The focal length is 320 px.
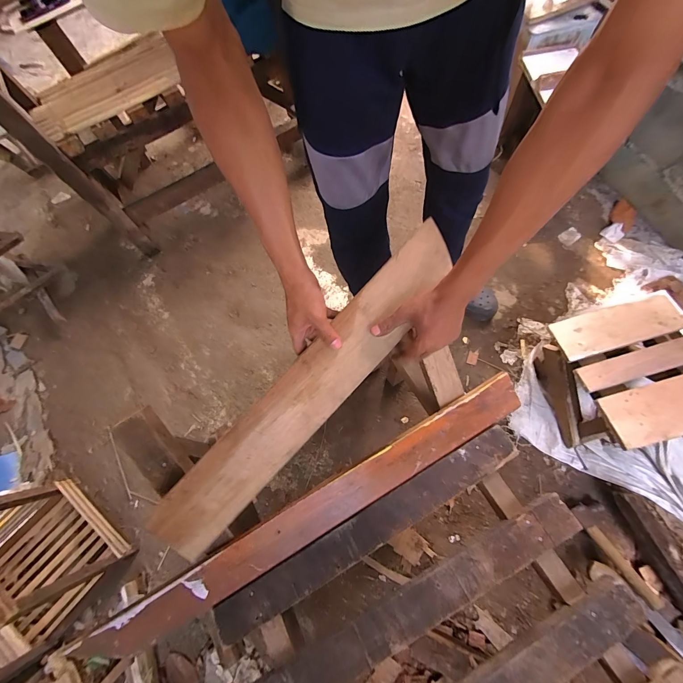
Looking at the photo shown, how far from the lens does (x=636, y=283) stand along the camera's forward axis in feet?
3.469

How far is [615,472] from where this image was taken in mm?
853

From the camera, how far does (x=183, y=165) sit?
155.3cm

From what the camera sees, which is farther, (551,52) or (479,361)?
(551,52)

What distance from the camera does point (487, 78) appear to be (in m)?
0.465

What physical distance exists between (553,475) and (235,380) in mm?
993

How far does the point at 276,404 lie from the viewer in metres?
0.484

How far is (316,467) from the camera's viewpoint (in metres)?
0.939

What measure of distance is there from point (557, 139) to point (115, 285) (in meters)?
1.460

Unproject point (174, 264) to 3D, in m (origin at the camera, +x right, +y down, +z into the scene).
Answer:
(-0.685, -0.317, 1.297)

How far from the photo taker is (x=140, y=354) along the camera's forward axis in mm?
1135

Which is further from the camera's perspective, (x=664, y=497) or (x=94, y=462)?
(x=94, y=462)

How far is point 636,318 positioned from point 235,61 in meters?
0.949

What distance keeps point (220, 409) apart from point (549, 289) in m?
1.187

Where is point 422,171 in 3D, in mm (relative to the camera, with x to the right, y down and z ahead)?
(354, -747, 1389)

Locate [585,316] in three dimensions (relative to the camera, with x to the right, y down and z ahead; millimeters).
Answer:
(614, -63, 797)

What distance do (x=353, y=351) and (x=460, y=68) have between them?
443 millimetres

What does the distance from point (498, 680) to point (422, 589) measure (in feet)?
0.511

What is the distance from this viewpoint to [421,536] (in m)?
0.857

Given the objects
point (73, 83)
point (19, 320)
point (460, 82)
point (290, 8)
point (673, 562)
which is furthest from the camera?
point (19, 320)

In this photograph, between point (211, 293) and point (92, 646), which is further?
point (211, 293)

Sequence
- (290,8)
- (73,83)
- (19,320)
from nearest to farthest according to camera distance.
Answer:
(290,8)
(73,83)
(19,320)

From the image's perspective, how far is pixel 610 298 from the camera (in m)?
1.034
